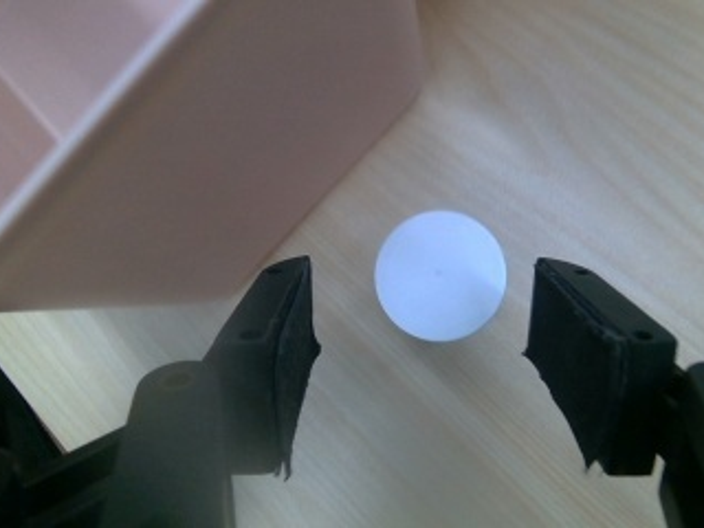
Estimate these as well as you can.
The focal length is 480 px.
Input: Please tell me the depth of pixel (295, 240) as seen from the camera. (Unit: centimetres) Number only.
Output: 21.1
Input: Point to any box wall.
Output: (190, 166)
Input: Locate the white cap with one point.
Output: (441, 273)
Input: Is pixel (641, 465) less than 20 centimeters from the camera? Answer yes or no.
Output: Yes.
